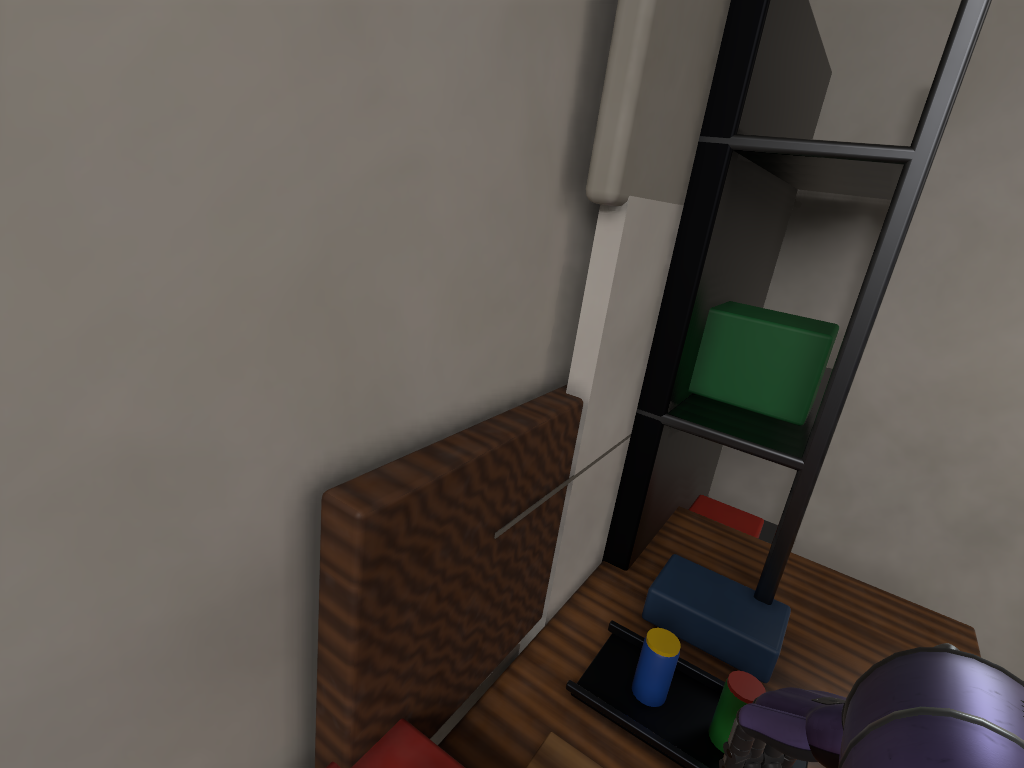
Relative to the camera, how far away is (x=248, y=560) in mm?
606

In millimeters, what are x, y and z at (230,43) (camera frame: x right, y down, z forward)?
(-224, -271, 438)

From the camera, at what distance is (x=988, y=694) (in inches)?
13.74

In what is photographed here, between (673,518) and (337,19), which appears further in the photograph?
(673,518)

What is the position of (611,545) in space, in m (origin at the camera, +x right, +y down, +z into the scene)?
(0.259, 0.420, 1.433)

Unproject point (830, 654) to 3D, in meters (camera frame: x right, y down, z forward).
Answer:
(0.719, 0.611, 1.245)

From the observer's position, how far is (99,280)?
412 millimetres

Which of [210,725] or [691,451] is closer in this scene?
[210,725]

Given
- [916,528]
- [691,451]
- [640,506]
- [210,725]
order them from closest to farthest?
[210,725]
[640,506]
[691,451]
[916,528]

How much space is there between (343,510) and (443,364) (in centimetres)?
26.3

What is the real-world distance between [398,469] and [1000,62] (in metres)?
2.13

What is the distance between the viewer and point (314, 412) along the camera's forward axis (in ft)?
2.04

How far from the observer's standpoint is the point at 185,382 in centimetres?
48.9

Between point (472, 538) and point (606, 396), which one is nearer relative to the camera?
point (472, 538)

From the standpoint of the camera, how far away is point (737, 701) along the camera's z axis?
3.058 feet

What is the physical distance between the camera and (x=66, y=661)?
1.556ft

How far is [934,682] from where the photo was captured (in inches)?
14.31

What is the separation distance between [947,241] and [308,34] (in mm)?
2057

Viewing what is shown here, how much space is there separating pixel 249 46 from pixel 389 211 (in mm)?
207

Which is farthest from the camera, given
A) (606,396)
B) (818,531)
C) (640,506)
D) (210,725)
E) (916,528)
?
(818,531)

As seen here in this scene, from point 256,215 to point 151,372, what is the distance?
0.16m

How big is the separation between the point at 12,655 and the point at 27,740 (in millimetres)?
92

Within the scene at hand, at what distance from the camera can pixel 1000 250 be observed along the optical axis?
5.639ft
